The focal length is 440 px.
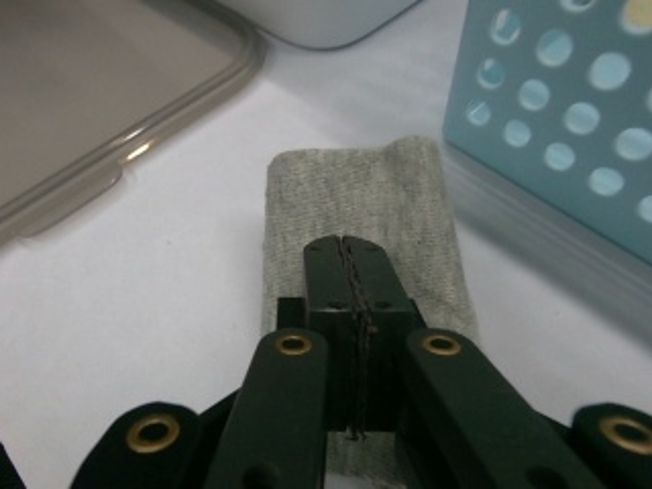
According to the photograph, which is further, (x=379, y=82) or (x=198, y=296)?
(x=379, y=82)

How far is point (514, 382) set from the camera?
125 mm

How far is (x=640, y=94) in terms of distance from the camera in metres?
0.11

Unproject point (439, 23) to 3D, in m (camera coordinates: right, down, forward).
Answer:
(0.057, -0.111, 0.224)

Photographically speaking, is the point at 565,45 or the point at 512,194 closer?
the point at 565,45

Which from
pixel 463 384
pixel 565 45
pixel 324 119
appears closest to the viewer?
pixel 463 384

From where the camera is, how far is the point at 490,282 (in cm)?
14.3

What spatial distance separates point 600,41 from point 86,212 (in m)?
0.17

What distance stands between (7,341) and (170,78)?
0.13 metres

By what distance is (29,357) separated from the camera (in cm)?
12.9

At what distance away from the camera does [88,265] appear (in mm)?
147

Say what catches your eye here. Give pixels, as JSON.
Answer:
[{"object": "grey folded cloth", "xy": [361, 216]}]

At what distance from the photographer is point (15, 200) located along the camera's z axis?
15.5 centimetres

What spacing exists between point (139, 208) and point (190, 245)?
0.03 metres

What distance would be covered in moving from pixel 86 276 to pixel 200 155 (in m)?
0.06

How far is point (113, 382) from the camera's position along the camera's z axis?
4.92 inches

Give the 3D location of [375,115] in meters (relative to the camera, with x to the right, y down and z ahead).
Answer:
(0.021, -0.054, 0.187)

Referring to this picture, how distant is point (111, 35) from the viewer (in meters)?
0.22
